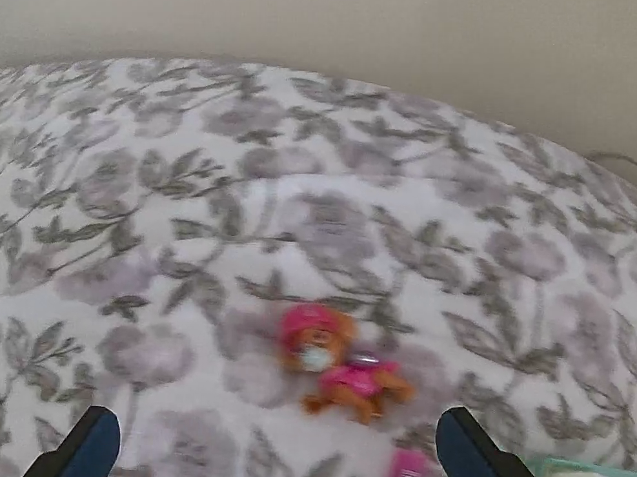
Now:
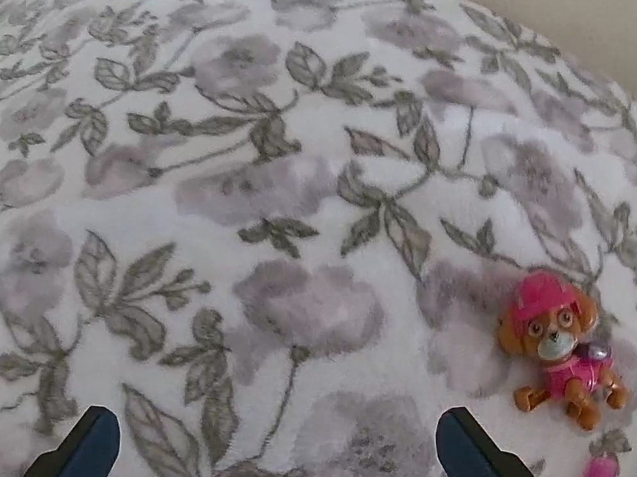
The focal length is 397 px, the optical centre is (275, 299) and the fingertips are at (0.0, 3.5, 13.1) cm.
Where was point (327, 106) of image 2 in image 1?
[162, 203]
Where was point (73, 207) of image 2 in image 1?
[0, 301]
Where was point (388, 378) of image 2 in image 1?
[197, 397]
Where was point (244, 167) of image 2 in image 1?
[99, 263]
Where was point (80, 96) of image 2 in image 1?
[3, 213]
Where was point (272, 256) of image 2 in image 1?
[119, 323]
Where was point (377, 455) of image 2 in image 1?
[193, 453]
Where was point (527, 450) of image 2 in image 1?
[324, 447]
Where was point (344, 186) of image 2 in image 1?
[165, 266]
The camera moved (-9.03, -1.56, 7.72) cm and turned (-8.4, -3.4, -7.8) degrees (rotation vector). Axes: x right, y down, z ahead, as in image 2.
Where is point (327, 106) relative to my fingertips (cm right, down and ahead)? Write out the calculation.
Match in image 1: (162, 203)
Lens distortion: too large to triangulate
Depth by eye ≈ 21.7 cm
Right of the camera ≈ 3.2 cm
Down from the camera ≈ -11.6 cm
From the fingertips = (right, down, depth) - fingertips = (3.2, -11.6, 21.7) - (0.0, 3.5, 13.1) = (3.2, -15.1, 8.6) cm
Between the fingers? no
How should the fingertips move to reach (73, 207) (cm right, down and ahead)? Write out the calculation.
Match in image 1: (0, 301)
Lens distortion: too large to triangulate
Depth by eye ≈ 19.7 cm
Right of the camera ≈ -11.3 cm
Down from the camera ≈ -5.1 cm
From the fingertips = (right, down, depth) - fingertips = (-11.3, -5.1, 19.7) - (0.0, 3.5, 13.1) = (-11.3, -8.6, 6.6) cm
Between the fingers? no
